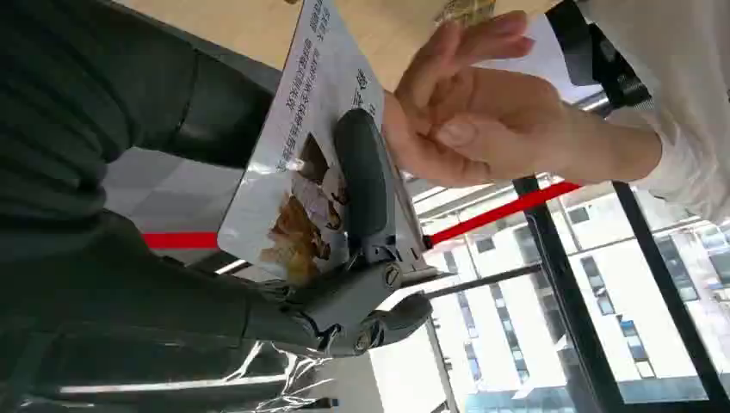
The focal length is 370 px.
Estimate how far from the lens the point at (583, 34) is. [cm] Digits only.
79.6
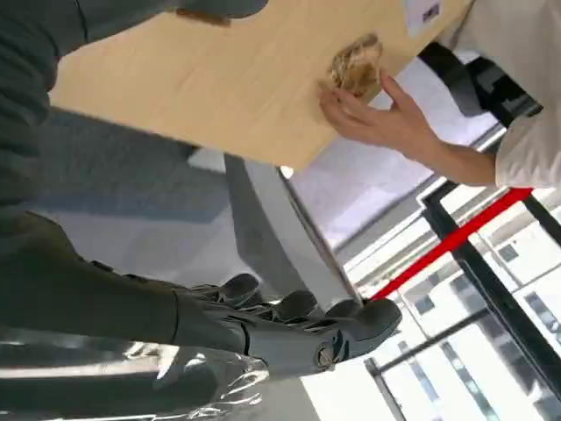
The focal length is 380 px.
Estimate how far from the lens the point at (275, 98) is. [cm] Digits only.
51.2
